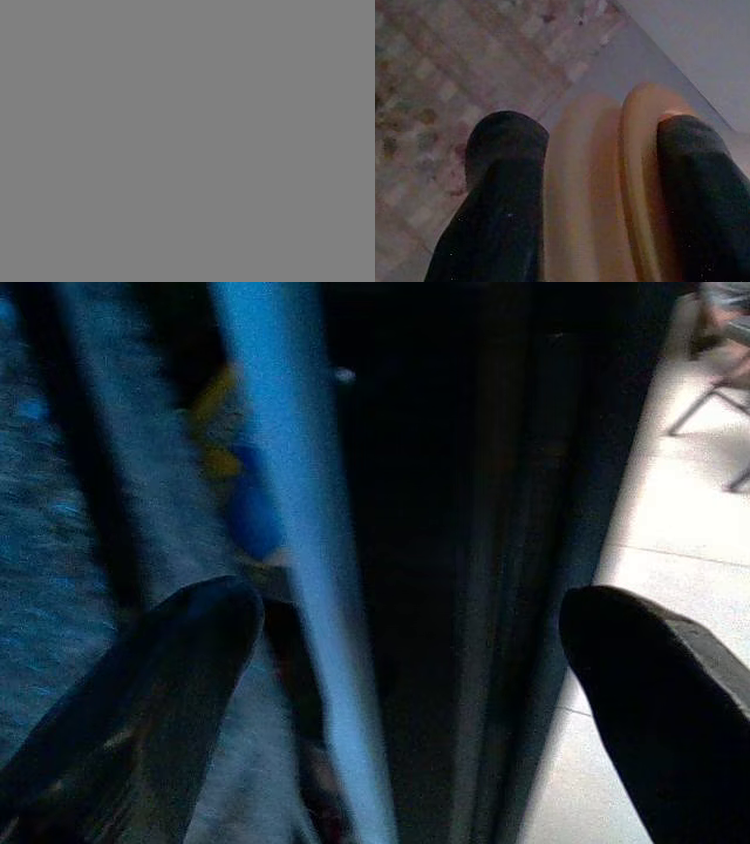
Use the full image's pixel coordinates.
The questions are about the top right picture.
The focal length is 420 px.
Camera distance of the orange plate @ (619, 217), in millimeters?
66mm
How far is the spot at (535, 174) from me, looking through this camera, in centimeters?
6.9cm
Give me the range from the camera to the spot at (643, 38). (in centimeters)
67.7cm
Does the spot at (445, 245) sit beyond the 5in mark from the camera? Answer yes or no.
no
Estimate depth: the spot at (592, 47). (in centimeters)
67.8cm
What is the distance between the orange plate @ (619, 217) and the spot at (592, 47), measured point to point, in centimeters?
63.6cm
